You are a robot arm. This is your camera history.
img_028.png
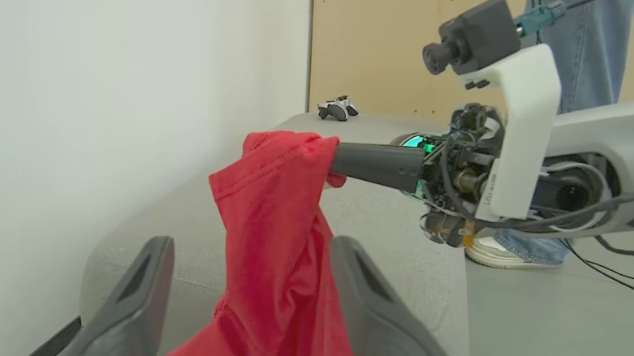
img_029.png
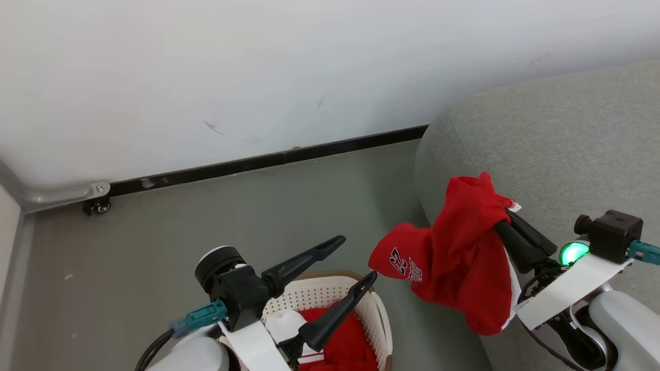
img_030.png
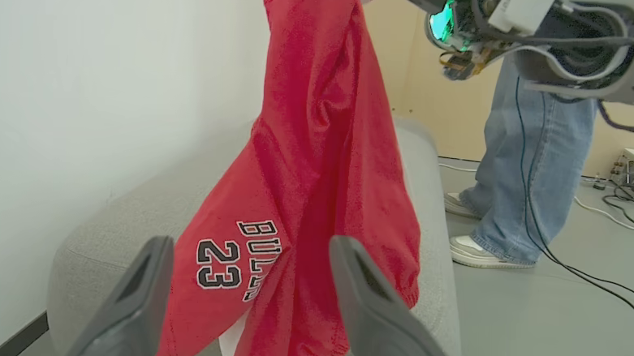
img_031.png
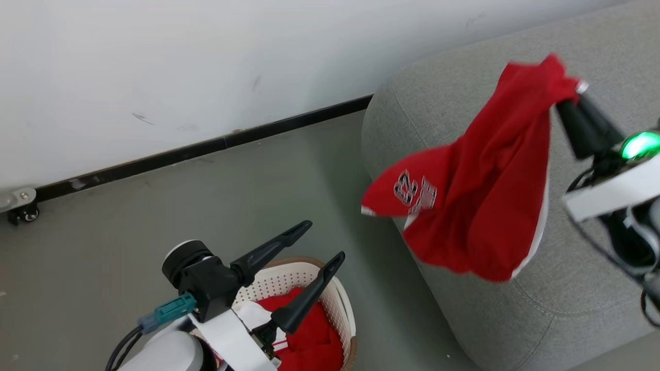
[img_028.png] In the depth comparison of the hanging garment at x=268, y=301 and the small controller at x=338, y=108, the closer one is the hanging garment.
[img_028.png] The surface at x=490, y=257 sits 119 centimetres from the camera.
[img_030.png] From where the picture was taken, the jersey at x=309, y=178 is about 28 centimetres away.
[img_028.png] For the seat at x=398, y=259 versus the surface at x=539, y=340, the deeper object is the surface at x=539, y=340.
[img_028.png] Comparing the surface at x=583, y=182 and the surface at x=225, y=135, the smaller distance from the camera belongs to the surface at x=583, y=182.
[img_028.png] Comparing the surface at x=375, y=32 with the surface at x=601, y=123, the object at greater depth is the surface at x=375, y=32.
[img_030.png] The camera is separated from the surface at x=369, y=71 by 26 centimetres.
